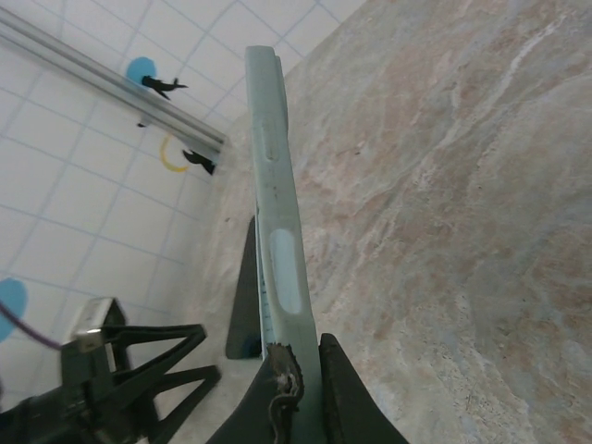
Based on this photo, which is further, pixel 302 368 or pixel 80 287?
pixel 80 287

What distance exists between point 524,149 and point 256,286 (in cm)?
23.0

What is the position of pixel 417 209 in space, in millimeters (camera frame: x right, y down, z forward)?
(74, -8, 226)

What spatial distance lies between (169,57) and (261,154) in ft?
1.75

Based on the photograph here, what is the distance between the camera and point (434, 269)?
0.654ft

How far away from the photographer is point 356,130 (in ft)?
1.04

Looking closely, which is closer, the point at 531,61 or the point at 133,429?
the point at 531,61

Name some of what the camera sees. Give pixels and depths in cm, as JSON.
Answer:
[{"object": "case", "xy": [276, 185], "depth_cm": 9.6}]

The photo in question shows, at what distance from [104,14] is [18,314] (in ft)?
1.37

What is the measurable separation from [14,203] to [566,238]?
1.980 ft

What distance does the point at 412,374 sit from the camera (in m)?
0.18

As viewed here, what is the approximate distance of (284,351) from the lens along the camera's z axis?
0.08m

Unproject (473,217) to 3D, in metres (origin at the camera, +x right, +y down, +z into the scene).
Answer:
(0.093, -0.003, 0.192)

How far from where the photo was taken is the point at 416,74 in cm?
27.9

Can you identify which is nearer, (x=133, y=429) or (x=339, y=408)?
(x=339, y=408)

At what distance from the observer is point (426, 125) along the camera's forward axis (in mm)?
248

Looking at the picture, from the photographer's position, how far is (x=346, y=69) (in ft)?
1.23

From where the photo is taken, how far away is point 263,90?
4.50 inches
